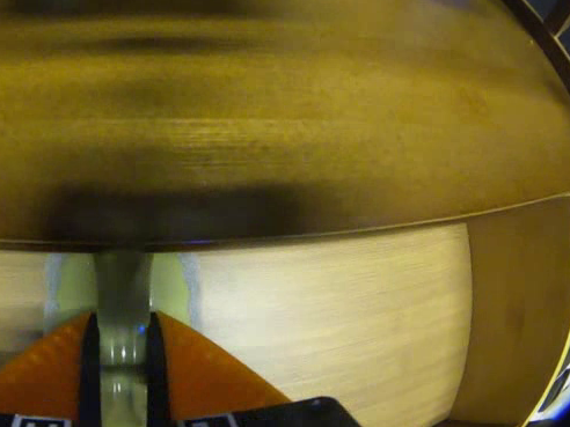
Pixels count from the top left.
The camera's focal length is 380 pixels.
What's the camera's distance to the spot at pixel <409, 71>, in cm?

About 13.0 centimeters.

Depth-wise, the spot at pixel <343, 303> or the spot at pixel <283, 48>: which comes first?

The spot at pixel <283, 48>.

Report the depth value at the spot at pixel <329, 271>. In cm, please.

About 21.9 centimeters from the camera.

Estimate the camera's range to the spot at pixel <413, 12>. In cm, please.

The spot at pixel <413, 12> sits about 14.8 centimeters away.

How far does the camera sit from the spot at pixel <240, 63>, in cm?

Roughly 10.5 centimeters.

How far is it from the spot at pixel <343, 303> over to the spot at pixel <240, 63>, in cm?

Roughly 16.8 centimeters.

